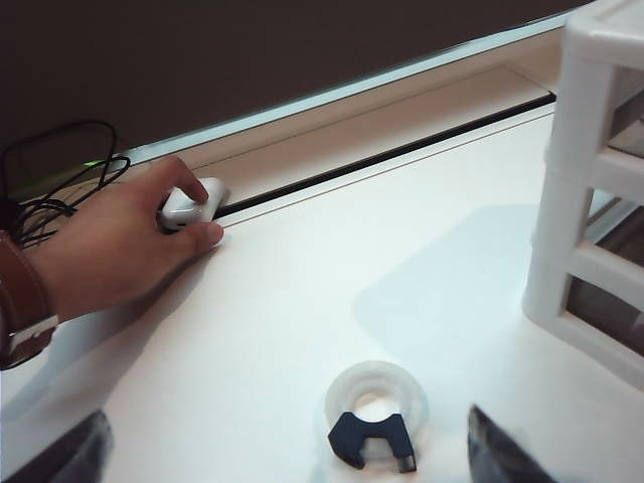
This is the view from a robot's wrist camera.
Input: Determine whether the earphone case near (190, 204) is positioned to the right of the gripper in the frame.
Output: no
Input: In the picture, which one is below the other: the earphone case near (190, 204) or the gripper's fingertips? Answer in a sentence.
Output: In the picture, the gripper's fingertips are below the earphone case near (190, 204).
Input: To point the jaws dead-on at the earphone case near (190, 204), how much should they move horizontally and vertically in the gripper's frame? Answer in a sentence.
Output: It's 10.4 centimetres left and 6.9 centimetres down.
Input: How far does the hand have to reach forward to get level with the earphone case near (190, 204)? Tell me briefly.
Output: Roughly 26.4 centimetres.
